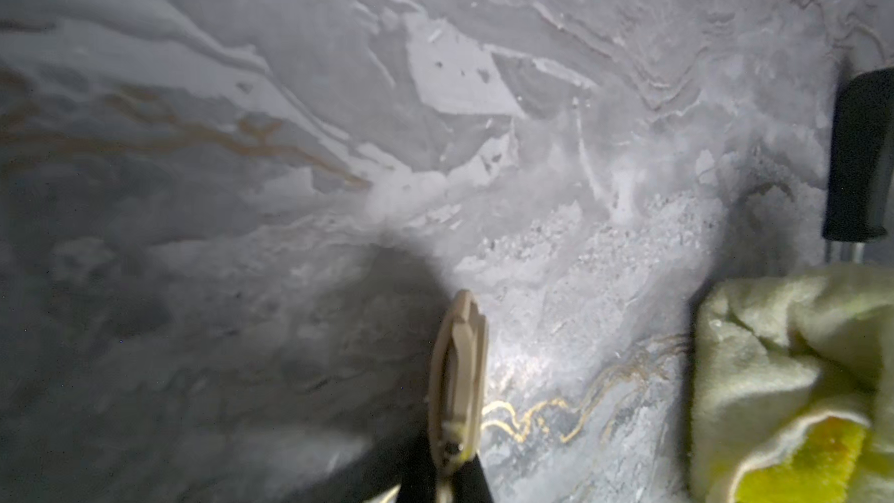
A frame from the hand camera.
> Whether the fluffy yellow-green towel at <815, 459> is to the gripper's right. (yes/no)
Yes
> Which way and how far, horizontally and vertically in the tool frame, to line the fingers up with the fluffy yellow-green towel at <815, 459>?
Right by 5.5 in, down by 1.2 in
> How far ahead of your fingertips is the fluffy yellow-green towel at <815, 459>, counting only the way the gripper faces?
0.8 in
